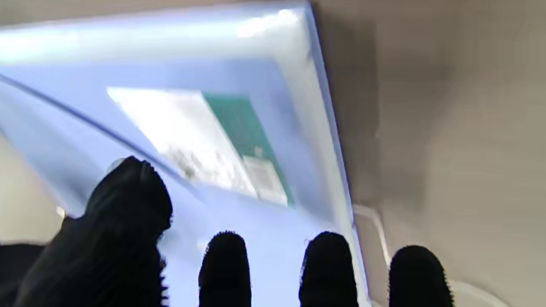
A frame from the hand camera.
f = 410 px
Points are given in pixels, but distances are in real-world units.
- dist point column 434, row 35 to point column 286, row 41: 47mm
- point column 60, row 25 distance from viewpoint: 211mm
- Euclidean point column 292, row 61–point column 60, row 25: 142mm
- point column 292, row 61 camera distance: 148mm
- range delta point column 380, row 240 minus point column 434, row 35: 98mm
- 3D distance between point column 391, row 244 and point column 380, row 240: 6mm
- point column 541, row 9-point column 286, row 41 closer to camera: point column 541, row 9
